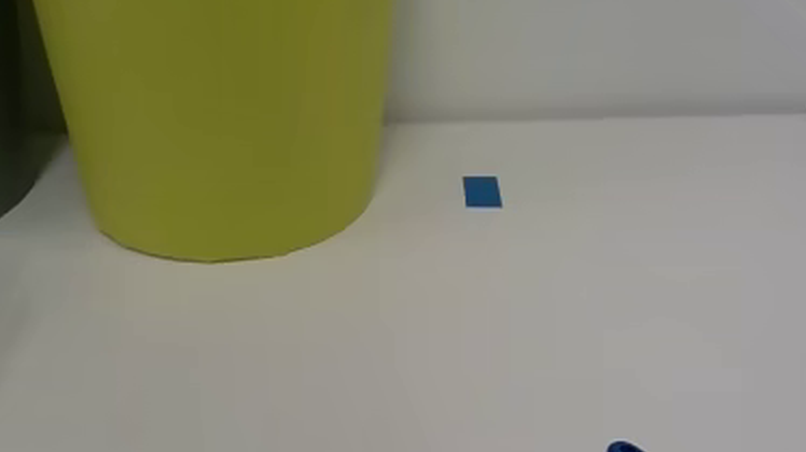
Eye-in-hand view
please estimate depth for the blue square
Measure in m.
0.457

